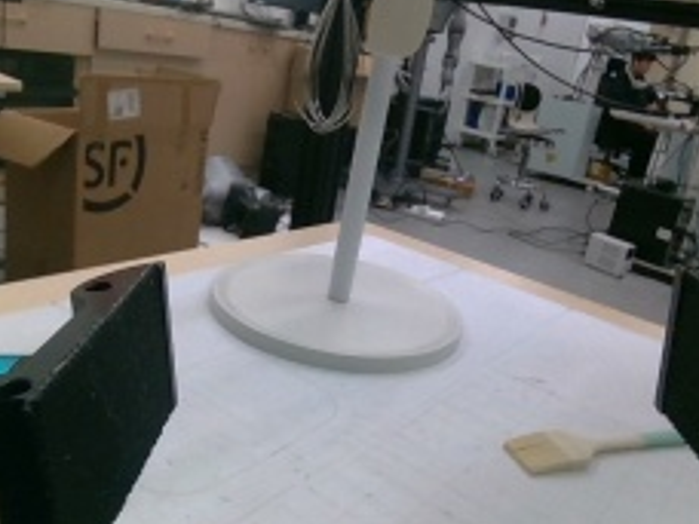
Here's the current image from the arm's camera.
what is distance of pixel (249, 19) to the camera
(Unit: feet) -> Approx. 11.3 feet
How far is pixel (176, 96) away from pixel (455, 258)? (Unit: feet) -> Approx. 4.7 feet
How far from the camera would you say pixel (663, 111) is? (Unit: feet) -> Approx. 12.5 feet
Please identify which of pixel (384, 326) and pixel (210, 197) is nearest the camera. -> Pixel (384, 326)
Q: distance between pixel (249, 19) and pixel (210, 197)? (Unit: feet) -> Approx. 4.2 feet
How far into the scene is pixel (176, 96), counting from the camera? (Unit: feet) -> Approx. 6.4 feet
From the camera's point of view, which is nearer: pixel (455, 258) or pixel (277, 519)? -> Pixel (277, 519)
